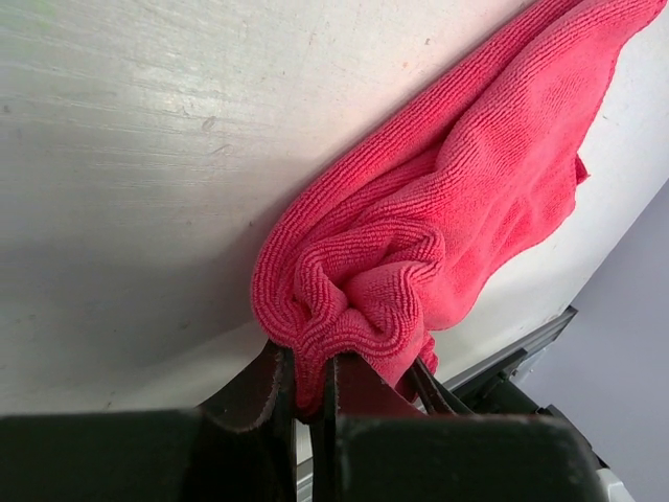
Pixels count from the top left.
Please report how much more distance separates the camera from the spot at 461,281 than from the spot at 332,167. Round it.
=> Roughly 8 centimeters
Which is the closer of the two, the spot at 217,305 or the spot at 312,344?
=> The spot at 312,344
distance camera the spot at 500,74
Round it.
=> Roughly 14 centimeters
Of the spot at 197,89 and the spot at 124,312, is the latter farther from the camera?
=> Yes
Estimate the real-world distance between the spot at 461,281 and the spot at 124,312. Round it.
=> Roughly 15 centimeters
